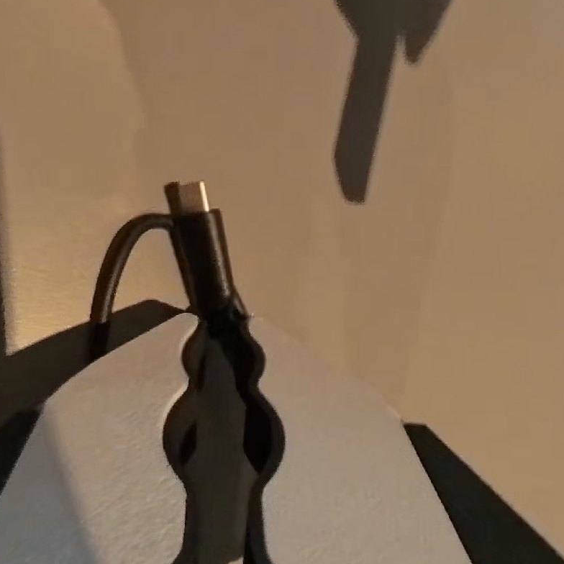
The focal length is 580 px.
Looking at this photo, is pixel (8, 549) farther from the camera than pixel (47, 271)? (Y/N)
N
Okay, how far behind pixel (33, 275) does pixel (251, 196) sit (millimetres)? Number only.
30
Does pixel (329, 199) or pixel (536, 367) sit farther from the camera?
pixel (536, 367)
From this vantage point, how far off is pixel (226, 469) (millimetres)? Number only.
145
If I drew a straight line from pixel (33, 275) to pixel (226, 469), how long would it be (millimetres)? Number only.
68
